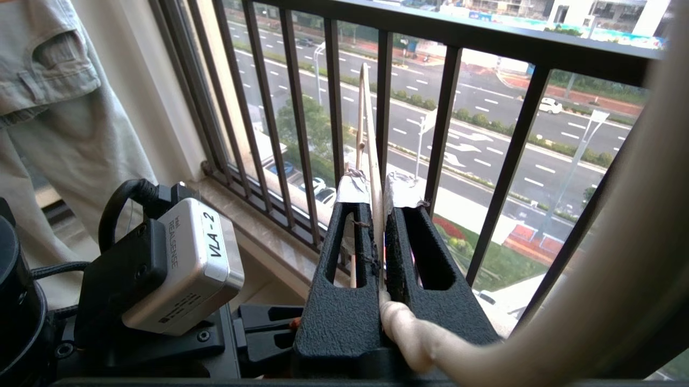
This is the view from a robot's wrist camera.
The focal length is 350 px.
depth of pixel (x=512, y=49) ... 38 cm
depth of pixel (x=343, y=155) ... 75 cm
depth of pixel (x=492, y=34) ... 38 cm
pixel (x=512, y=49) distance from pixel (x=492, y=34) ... 3 cm
